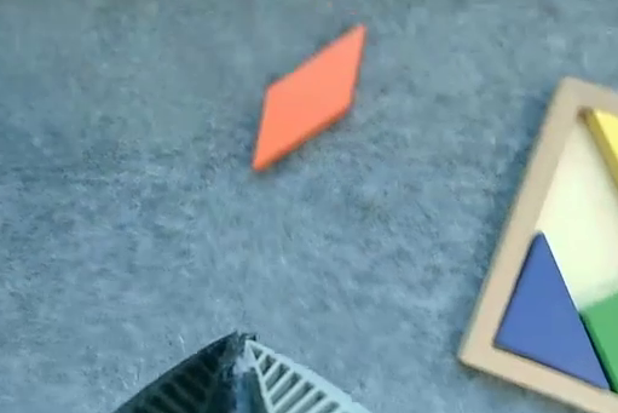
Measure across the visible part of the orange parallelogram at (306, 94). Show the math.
Real span ~ 2.7 cm
Endpoints: (292, 73), (328, 125)
Apparent span = sqrt((328 - 292)**2 + (125 - 73)**2) = 63 px
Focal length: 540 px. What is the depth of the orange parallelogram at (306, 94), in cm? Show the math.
Distance = focal length * real span / apparent span = 540 * 2.7 / 63 = 23.1 cm
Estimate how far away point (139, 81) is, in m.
0.248
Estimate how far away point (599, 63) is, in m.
0.227
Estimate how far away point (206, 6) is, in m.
0.245
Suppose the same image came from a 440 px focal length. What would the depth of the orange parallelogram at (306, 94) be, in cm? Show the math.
Distance = focal length * real span / apparent span = 440 * 2.7 / 63 = 18.9 cm
